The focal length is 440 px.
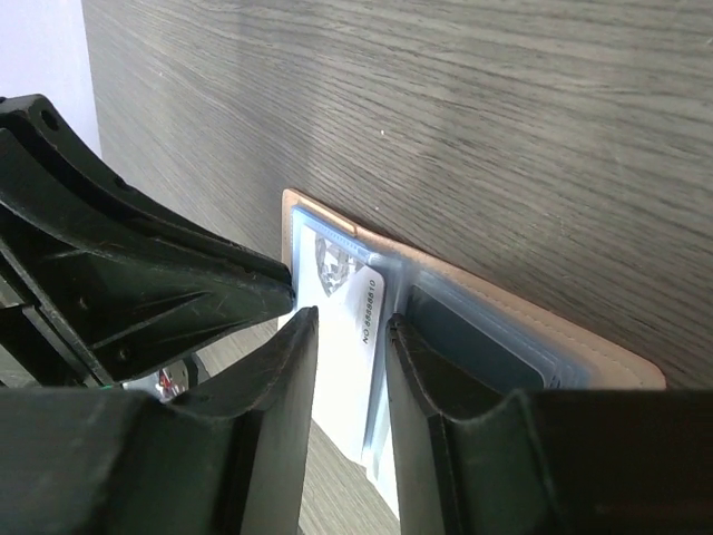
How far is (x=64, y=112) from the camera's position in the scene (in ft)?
1.837

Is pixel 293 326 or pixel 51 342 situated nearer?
pixel 293 326

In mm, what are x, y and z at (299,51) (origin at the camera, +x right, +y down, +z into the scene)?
(-23, -85, 171)

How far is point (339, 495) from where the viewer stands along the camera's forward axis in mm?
220

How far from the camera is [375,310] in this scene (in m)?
0.151

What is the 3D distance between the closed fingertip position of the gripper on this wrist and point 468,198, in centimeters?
5.7

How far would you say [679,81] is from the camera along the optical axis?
0.080 metres

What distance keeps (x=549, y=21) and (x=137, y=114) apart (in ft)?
1.228

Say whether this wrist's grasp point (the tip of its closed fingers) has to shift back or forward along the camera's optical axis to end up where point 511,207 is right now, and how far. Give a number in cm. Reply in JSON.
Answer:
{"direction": "back", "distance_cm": 3.8}

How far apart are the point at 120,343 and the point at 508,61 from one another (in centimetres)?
17.0

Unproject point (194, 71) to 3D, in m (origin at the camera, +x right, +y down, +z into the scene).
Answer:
(-0.097, -0.116, 0.258)

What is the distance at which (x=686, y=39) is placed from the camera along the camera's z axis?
0.078 metres

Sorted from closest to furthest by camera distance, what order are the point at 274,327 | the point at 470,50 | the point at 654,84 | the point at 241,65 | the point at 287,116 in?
the point at 654,84 < the point at 470,50 < the point at 287,116 < the point at 241,65 < the point at 274,327

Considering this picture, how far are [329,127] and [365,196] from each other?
32 millimetres

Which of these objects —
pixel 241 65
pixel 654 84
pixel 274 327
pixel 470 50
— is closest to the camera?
pixel 654 84

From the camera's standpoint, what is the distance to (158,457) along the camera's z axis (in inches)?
1.52

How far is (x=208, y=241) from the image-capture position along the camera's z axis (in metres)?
0.179

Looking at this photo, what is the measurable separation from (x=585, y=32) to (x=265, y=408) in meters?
0.097

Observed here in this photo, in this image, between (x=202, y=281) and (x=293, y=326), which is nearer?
(x=293, y=326)

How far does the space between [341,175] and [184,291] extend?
7.7cm

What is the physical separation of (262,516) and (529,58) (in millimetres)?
110

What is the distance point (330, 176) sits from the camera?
0.562ft

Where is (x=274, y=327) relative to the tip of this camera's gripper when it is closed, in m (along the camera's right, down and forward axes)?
(-0.043, 0.015, 0.092)

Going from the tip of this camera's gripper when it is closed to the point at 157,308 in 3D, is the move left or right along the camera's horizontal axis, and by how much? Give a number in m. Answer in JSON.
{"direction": "left", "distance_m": 0.076}

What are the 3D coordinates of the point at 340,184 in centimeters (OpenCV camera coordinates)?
(-0.7, -3.2, 16.7)

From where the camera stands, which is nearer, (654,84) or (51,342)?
(654,84)

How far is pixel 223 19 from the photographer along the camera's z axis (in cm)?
21.6
